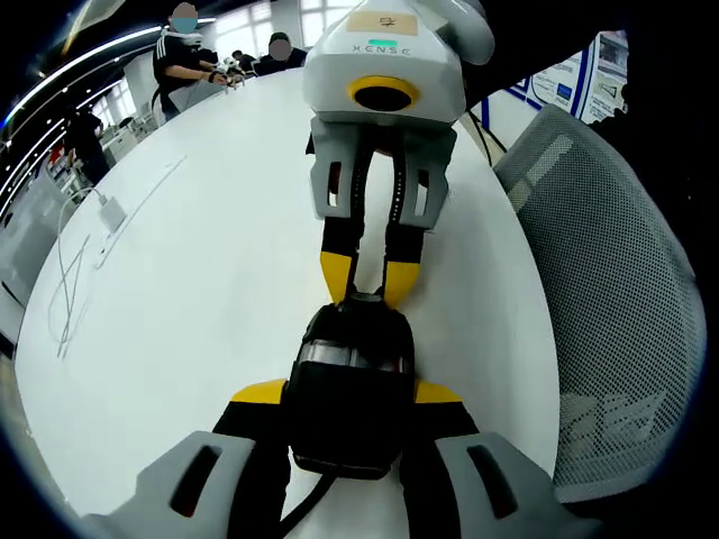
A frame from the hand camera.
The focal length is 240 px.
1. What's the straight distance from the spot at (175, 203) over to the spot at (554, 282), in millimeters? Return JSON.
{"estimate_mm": 505}
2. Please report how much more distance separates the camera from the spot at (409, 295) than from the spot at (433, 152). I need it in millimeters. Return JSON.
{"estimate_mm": 64}
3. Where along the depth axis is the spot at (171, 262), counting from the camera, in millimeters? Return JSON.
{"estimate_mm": 206}
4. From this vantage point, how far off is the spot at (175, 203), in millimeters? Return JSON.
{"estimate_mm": 269}
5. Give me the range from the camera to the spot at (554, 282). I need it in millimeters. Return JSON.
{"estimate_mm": 197}
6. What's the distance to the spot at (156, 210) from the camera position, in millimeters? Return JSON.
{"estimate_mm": 266}
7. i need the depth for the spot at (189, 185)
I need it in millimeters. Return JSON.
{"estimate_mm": 293}
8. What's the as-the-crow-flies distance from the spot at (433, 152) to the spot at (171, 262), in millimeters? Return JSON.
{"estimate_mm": 268}
